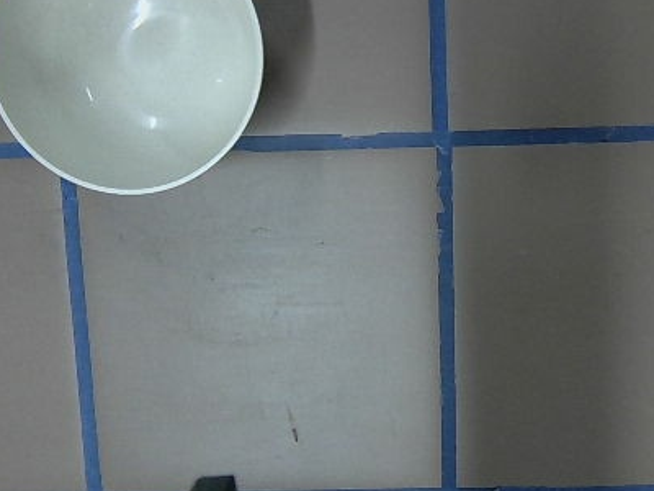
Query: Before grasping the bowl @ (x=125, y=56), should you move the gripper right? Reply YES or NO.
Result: NO
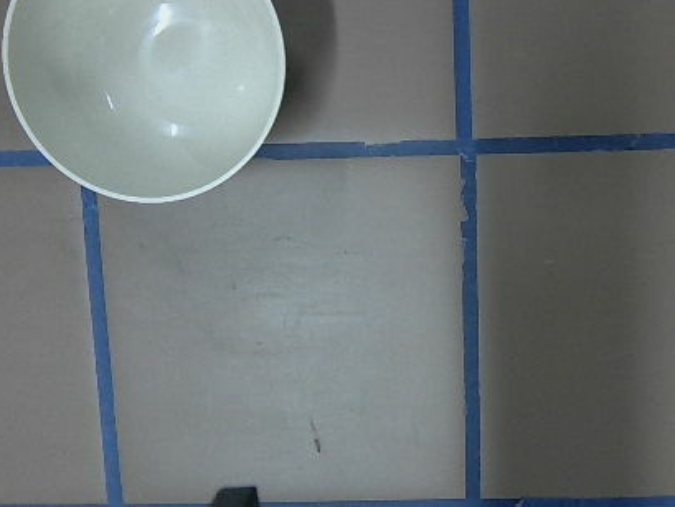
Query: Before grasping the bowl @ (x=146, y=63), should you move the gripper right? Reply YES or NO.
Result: NO
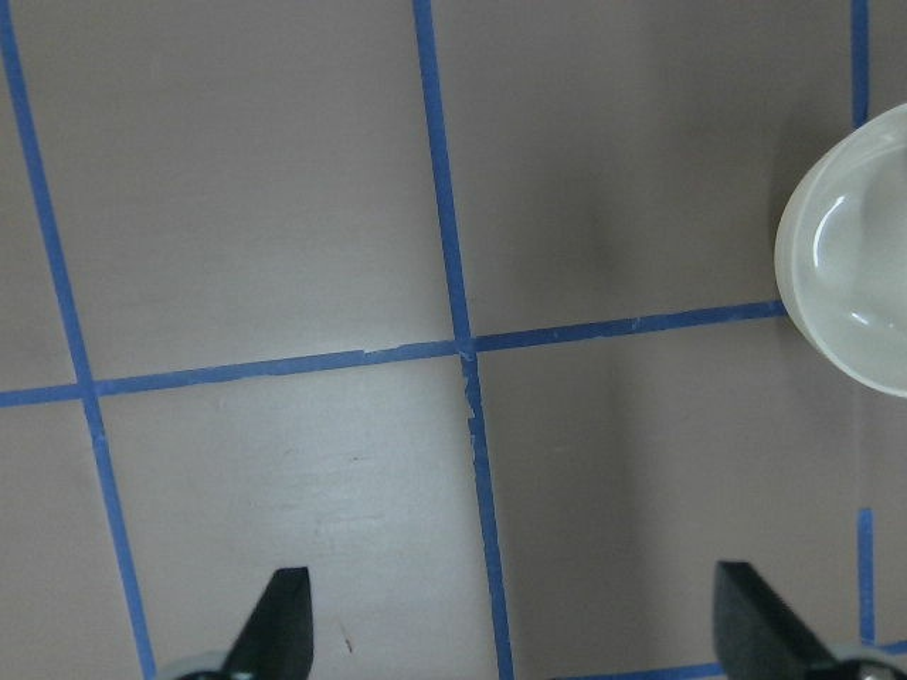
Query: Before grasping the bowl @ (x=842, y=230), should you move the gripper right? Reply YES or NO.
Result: YES
